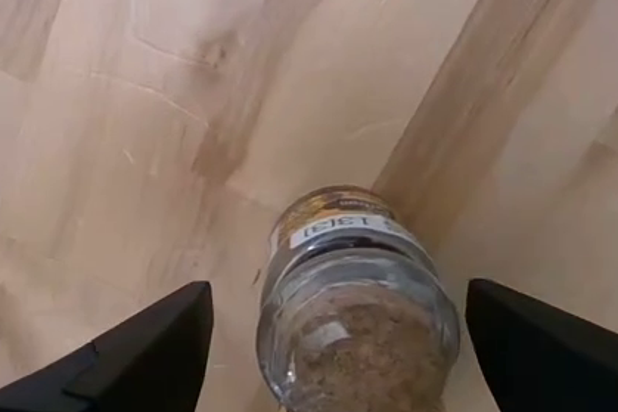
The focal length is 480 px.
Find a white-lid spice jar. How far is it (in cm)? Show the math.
Location: (359, 324)
Opposite edges: (263, 300), (457, 324)
Apparent size = √((457 - 263)² + (324 - 300)²) = 195 px
Physical size ≈ 3.7 cm
Distance from the camera = focal length · physical size / apparent size = 480 · 3.7 / 195 = 9.1 cm
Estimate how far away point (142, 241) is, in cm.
13.9
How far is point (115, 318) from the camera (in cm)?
14.7
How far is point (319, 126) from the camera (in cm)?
12.7
